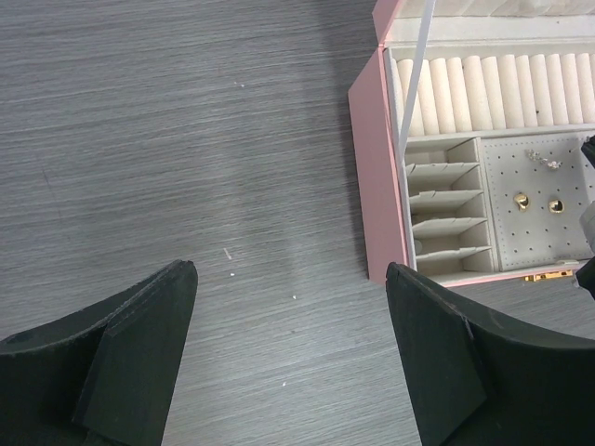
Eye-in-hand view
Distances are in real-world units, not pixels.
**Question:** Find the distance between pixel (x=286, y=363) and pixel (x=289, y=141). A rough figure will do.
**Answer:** approximately 19 cm

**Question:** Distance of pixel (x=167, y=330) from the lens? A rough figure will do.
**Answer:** approximately 12 cm

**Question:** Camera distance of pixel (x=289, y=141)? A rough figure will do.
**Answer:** approximately 32 cm

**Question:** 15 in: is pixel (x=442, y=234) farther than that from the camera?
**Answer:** no

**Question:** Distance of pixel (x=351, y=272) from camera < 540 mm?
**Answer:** yes

